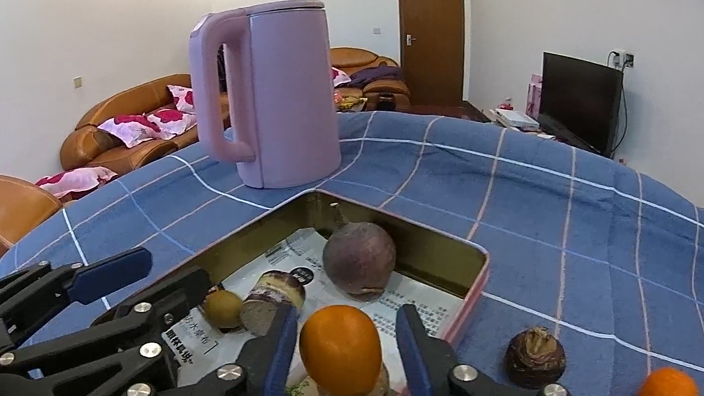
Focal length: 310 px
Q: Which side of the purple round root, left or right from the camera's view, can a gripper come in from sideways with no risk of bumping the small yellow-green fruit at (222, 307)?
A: Right
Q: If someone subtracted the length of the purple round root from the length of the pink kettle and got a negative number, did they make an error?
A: Yes
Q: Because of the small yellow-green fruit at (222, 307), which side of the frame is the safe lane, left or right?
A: Right
